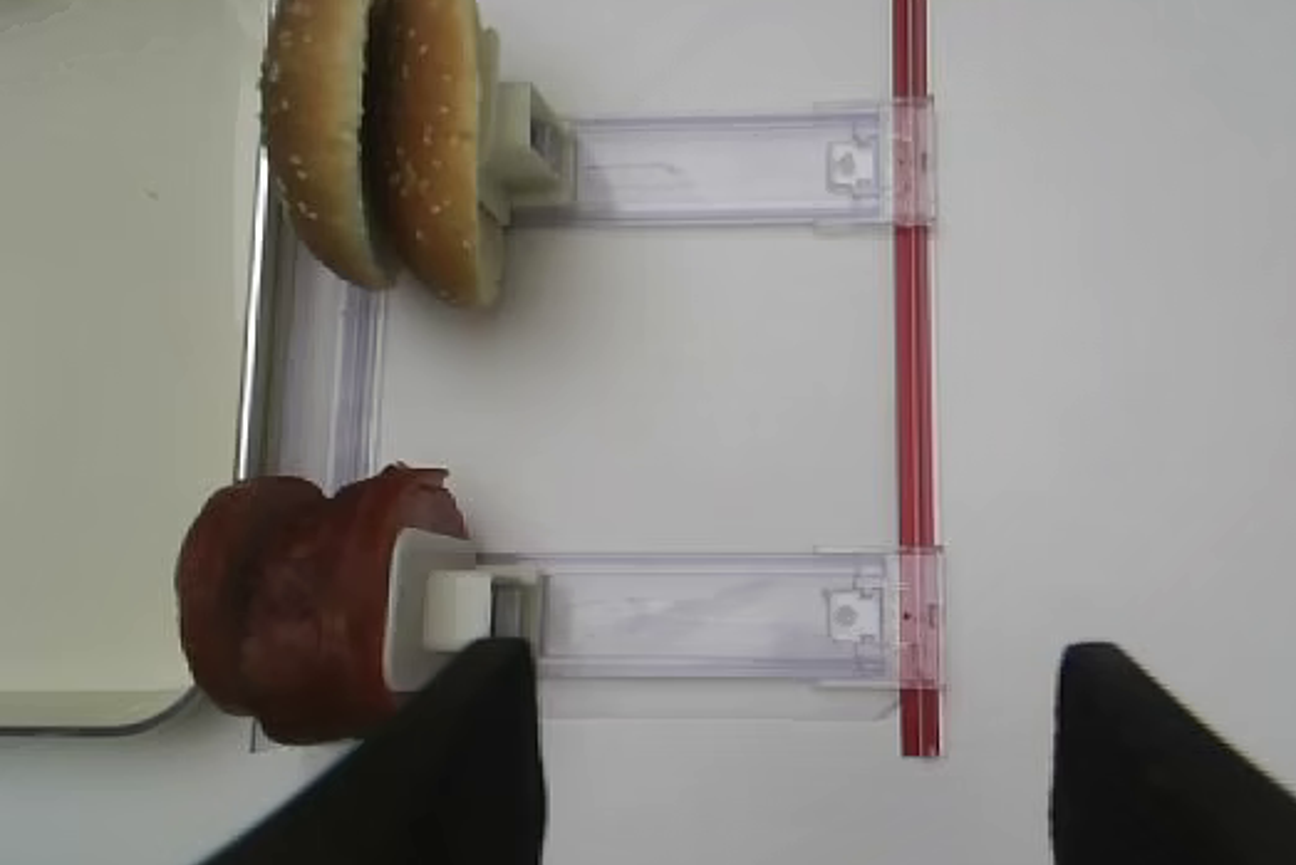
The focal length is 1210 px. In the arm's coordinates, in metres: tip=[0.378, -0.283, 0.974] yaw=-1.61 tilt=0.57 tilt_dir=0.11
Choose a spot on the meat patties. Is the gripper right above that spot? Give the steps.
Meat patties: pixel (301, 603)
Going straight down, the gripper lands at: (867, 669)
Error right in the picture: about -0.131 m
Error up in the picture: about 0.016 m
Picture right, in the arm's axes = (cos(yaw), sin(yaw)) = (cos(-1.61), sin(-1.61)) = (-0.039, -0.999)
Picture up, in the arm's axes = (-sin(yaw), cos(yaw)) = (0.999, -0.039)
Move = error right * picture right + error up * picture up = -0.131 * (-0.039, -0.999) + 0.016 * (0.999, -0.039) = (0.021, 0.130) m
New position = tip + move = (0.378, -0.283) + (0.021, 0.130) = (0.399, -0.153) m
Distance to move = sqrt(0.021^2 + 0.130^2) = 0.132 m
Lined up (within 0.02 m)? 0.132 >= 0.02, so no
